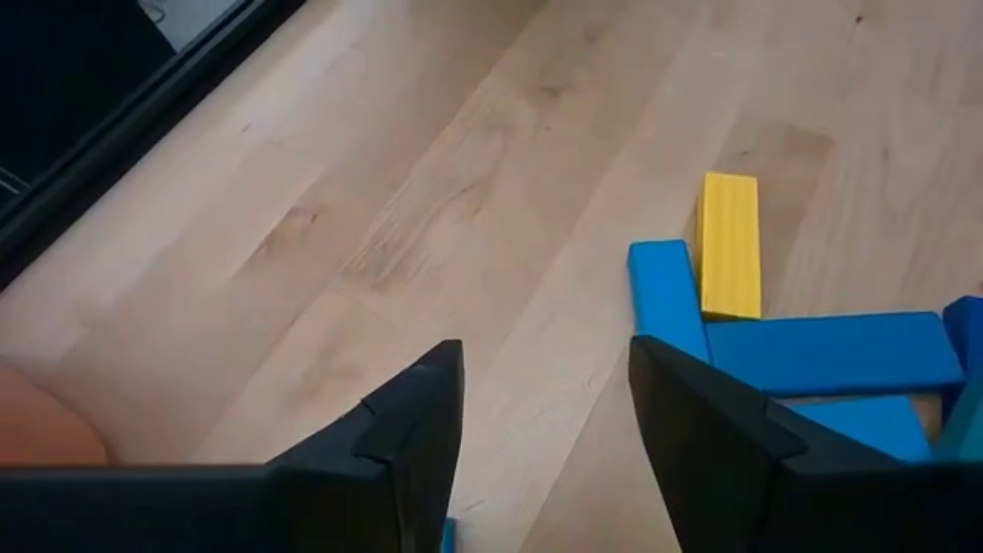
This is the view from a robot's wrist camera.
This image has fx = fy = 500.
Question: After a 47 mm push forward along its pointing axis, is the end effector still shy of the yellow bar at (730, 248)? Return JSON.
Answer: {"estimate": true}

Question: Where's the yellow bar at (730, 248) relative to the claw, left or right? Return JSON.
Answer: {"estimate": "right"}

